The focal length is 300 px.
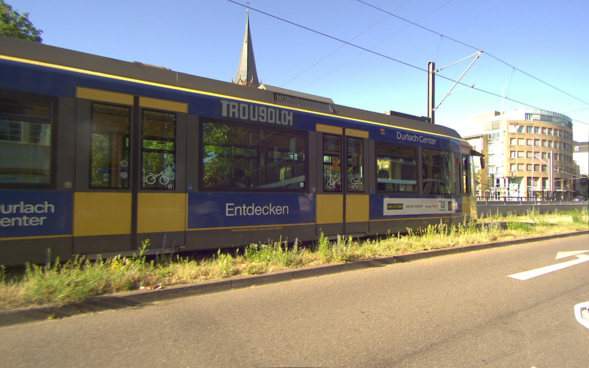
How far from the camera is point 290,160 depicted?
6185 mm

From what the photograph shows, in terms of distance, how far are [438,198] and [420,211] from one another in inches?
33.6

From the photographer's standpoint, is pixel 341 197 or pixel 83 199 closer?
pixel 83 199

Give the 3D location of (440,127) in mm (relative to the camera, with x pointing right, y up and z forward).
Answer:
(4463, 1758, 9347)

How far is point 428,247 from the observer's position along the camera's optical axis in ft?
21.7

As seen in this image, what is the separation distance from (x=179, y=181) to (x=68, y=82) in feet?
6.60

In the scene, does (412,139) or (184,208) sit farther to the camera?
(412,139)

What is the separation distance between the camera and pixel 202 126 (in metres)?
7.42

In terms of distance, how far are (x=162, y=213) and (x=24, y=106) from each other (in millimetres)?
2237

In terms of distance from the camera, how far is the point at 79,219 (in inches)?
172

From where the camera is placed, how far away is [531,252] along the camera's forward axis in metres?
6.96

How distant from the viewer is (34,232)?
162 inches

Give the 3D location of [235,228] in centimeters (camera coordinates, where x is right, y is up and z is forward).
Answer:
(-113, -75, 554)

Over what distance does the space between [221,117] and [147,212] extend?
2.05 m

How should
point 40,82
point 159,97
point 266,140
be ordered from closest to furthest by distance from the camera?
point 40,82, point 159,97, point 266,140

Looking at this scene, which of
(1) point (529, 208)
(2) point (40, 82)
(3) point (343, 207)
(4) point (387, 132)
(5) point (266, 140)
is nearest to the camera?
(2) point (40, 82)

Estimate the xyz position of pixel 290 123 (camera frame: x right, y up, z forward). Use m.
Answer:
(-0.14, 1.24, 6.22)

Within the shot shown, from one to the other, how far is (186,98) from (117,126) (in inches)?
104

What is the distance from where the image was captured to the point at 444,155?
9005 millimetres

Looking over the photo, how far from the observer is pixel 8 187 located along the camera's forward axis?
157 inches

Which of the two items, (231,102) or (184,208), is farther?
(231,102)

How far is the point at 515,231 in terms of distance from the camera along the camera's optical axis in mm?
9482

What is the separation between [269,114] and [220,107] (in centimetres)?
99
